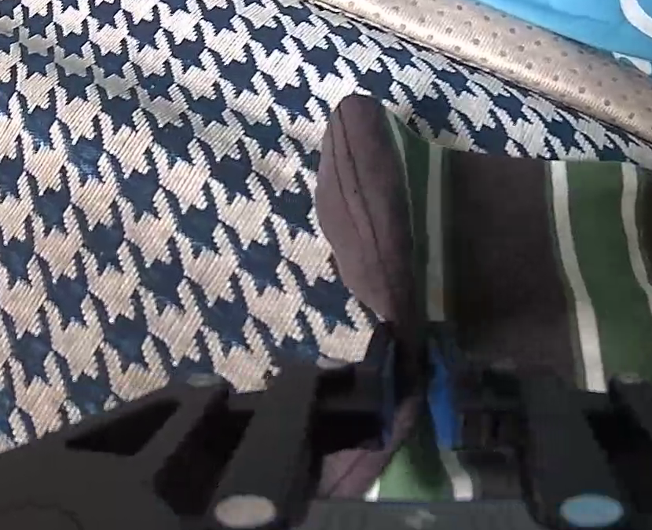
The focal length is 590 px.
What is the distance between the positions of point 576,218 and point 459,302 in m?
0.058

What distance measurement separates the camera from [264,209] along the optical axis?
19.2 cm

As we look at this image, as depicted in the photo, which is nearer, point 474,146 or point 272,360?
point 272,360

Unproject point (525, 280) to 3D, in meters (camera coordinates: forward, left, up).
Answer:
(0.187, -0.066, -0.006)

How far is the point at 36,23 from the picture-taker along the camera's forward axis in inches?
8.71

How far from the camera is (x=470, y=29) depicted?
0.771 ft

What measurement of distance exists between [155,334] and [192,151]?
64 mm

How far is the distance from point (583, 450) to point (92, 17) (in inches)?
9.62

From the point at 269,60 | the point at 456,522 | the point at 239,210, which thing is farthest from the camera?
the point at 269,60

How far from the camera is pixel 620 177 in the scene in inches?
8.03

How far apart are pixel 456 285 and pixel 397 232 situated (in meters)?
0.039

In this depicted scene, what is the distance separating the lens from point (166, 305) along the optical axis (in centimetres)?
17.7

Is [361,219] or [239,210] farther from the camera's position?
[239,210]

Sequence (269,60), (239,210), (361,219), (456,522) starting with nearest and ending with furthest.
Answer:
(456,522), (361,219), (239,210), (269,60)

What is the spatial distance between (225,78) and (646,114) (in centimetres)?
18.2

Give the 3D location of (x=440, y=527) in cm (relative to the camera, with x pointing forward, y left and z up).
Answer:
(6.0, -1.2, -3.0)

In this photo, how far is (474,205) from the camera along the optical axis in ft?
0.658

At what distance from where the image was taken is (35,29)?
0.219 metres

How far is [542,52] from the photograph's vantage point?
0.764 ft

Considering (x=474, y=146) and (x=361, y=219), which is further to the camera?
(x=474, y=146)

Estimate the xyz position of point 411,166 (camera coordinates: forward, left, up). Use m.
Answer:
(0.204, -0.030, 0.035)

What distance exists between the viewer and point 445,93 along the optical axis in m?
0.219

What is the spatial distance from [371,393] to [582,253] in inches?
4.91
